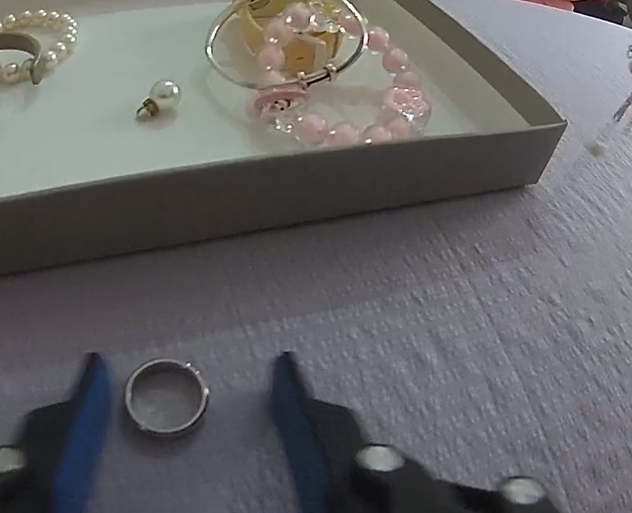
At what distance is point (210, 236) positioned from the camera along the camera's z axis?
15.0 cm

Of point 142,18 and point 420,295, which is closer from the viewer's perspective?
point 420,295

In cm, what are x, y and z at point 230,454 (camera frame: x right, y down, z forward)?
(-2.0, 5.0, 11.5)

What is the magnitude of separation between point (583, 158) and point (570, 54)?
0.544 ft

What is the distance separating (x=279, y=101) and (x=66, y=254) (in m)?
0.10

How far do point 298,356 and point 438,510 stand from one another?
2.83 inches

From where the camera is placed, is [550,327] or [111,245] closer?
[111,245]

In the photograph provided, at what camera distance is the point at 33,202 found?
109 mm

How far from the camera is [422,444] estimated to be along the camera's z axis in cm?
12.8

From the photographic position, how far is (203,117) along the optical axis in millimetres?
192

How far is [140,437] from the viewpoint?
11.2 centimetres

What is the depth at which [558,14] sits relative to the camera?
41.7 cm

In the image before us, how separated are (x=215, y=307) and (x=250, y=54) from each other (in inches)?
5.76

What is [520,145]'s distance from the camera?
0.18m

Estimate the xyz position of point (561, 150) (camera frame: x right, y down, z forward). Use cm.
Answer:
(13.5, -5.4, 23.8)

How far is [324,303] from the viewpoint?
5.86 inches

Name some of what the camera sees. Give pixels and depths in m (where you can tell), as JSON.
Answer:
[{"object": "silver ring", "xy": [167, 396]}, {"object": "silver bangle", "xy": [278, 45]}, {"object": "pearl pendant", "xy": [161, 97], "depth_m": 0.182}, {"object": "pearl bracelet", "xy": [54, 54]}, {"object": "tray", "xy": [113, 222], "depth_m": 0.128}, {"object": "pink bead bracelet", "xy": [354, 101]}]

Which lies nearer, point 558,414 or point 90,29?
point 558,414
